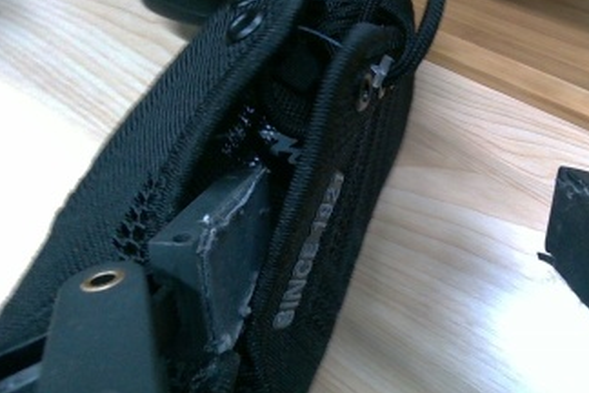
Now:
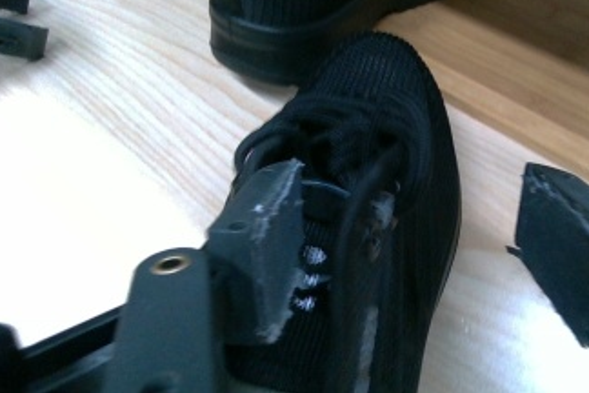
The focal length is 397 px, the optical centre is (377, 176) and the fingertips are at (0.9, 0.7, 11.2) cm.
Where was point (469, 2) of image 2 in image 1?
out of view
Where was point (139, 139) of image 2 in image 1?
[69, 91]
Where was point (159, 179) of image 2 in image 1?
[89, 125]
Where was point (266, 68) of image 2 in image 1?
[194, 8]
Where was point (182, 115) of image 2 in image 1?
[116, 67]
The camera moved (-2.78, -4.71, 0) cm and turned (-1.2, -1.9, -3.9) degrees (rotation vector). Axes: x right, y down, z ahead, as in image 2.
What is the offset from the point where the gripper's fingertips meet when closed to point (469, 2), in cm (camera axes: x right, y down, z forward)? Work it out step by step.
Same point in image 1: out of view, so can't triangulate
Depth by eye ≈ 31.9 cm
Right of the camera = (x − centre x) × depth ÷ focal length = (469 − 377) × 31.9 ÷ 397 = 7.4 cm
Down from the camera = (y − centre y) × depth ÷ focal length = (2 − 176) × 31.9 ÷ 397 = -14.0 cm
Offset = (right, down, depth) − fingertips = (7.4, -14.0, 31.9) − (0.9, 0.7, 11.2) = (6.5, -14.7, 20.7) cm
Between the fingers? no
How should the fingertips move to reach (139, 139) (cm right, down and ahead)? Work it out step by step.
Same point in image 1: (69, 91)
Lens distortion: small
Without the rotation = (69, 91) rotated by (1.2, 1.9, 3.9) degrees = (95, 64)
Disparity in y = 64 − 139 = -75 px
Pixels from centre = 64 − 176 = -112 px
Depth = (focal length × move down − pixels from centre × move ahead) ÷ disparity = (397 × (-4.71) − (-112) × 0) ÷ (-75) = (-1869.87 − 0) ÷ (-75) = -1869.87 ÷ (-75) = 24.9 cm
Right of the camera ≈ -15.1 cm
Down from the camera ≈ -2.3 cm
Offset = (right, down, depth) − fingertips = (-15.1, -2.3, 24.9) − (0.9, 0.7, 11.2) = (-16.0, -3.0, 13.7) cm
Between the fingers? no
